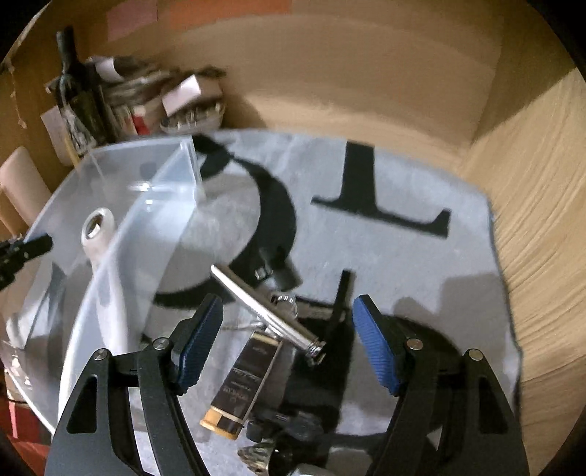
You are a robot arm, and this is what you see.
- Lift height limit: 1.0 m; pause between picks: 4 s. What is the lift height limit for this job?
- The lift height limit is 1.0 m.
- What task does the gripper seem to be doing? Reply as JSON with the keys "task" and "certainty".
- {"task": "picking up small items from the cloth, perhaps to put them in the bin", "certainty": "medium"}
- 9.5cm — is pixel (463, 241) closer than that to the camera? Answer yes or no.
- no
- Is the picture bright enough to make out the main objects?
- Yes, the scene is well lit and the main objects are easy to make out.
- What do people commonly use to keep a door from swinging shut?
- A doorstop
- Of the two, the dark tube @ (242, 381) and the grey mat @ (403, 249), which is closest to the camera? Answer in a sentence.
- Between the dark tube @ (242, 381) and the grey mat @ (403, 249), the one that comes first in depth is the dark tube.
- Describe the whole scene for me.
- A gripper with two dark jaws points at a group of small dark items on a grey cloth with large black markings. A translucent plastic bin stands on the left, with a dark bottle and other clutter behind it. The surroundings are a pale wood colour.
